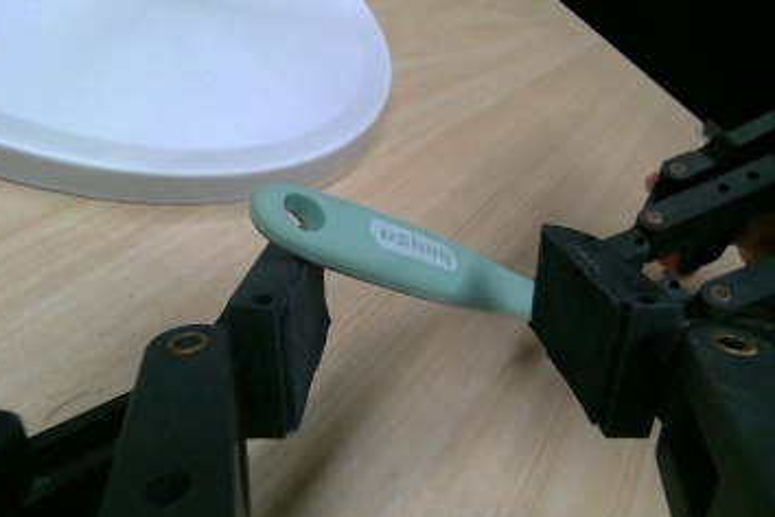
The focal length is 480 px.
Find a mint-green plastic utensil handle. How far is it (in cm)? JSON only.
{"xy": [353, 239], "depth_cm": 9.1}
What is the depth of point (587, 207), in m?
0.253
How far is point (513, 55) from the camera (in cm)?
32.2
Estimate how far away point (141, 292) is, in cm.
12.5
